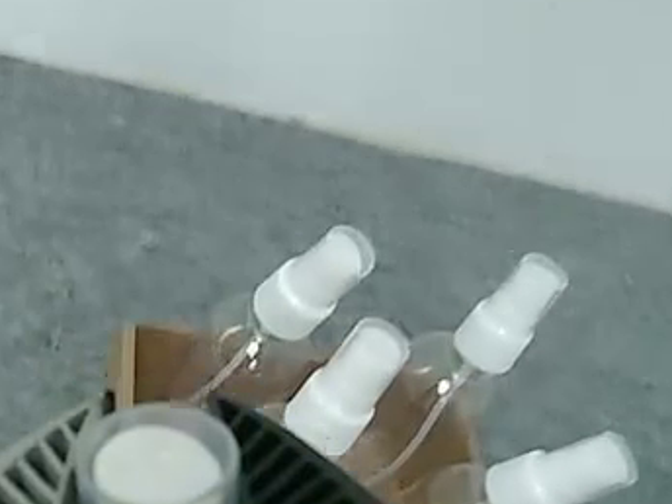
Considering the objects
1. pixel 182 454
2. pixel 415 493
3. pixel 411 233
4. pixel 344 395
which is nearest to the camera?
pixel 182 454

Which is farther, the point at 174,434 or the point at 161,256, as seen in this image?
the point at 161,256

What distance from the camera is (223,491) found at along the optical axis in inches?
4.19

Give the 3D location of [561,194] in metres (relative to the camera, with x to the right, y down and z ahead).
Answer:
(0.163, -0.041, 0.674)

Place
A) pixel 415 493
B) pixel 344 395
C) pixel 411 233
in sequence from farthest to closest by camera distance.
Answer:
pixel 411 233, pixel 415 493, pixel 344 395

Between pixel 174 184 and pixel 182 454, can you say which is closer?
pixel 182 454

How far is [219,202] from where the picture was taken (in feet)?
1.73

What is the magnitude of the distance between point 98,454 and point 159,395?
0.925ft

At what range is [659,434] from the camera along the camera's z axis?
0.56m

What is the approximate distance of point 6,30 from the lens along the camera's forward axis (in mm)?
530

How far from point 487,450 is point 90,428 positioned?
413 mm

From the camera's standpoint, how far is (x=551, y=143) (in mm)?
659

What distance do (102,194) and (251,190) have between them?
9.7cm

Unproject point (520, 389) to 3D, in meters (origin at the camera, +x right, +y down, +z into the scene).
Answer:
(0.110, 0.083, 0.542)

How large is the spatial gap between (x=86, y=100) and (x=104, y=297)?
0.513 ft

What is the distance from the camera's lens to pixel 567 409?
0.55 metres

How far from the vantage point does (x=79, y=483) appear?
0.11 m

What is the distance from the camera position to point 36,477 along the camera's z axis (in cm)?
10.6

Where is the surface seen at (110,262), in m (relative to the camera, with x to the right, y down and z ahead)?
(-0.120, 0.005, 0.459)

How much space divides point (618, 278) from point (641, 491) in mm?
173

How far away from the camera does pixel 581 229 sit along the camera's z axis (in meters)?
0.67

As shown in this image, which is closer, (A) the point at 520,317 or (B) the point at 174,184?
(A) the point at 520,317

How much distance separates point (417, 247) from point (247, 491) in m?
0.48
